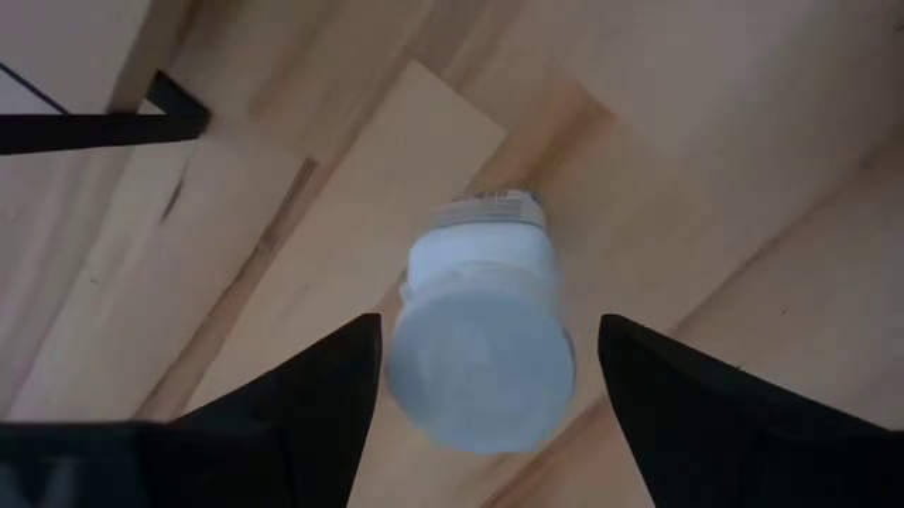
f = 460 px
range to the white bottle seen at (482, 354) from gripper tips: 0.02 m
